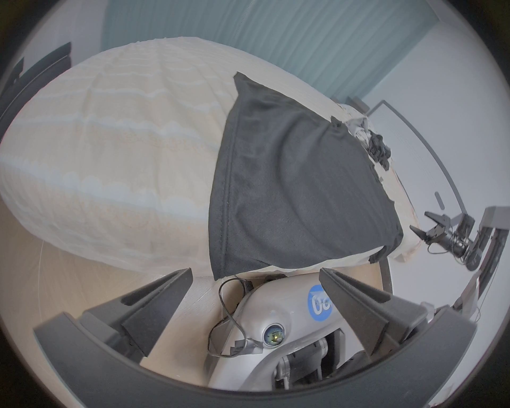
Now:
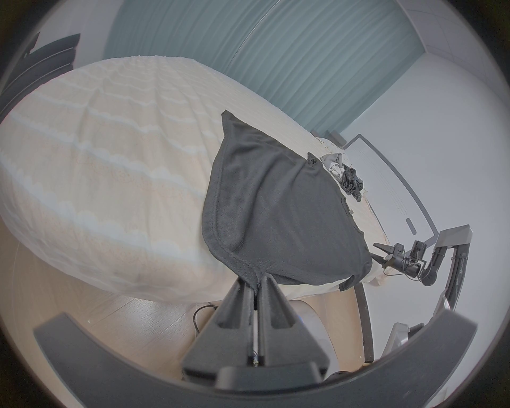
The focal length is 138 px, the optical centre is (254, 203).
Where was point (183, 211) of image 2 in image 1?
[198, 164]
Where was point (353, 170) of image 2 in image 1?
[380, 137]
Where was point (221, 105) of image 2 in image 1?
[232, 69]
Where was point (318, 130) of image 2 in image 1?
[338, 96]
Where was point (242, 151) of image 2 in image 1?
[260, 108]
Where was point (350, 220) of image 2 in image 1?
[380, 187]
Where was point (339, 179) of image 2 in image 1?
[365, 146]
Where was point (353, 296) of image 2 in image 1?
[378, 271]
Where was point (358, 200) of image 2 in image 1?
[386, 169]
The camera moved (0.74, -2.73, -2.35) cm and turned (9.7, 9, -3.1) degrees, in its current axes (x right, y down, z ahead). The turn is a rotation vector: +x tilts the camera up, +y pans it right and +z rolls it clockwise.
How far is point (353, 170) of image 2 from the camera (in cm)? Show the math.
Same point in image 1: (380, 137)
Lens distortion: too large to triangulate
Estimated depth ~ 78.8 cm
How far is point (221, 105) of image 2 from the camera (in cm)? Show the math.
Same point in image 1: (232, 69)
Lens distortion: too large to triangulate
Estimated depth ~ 37.5 cm
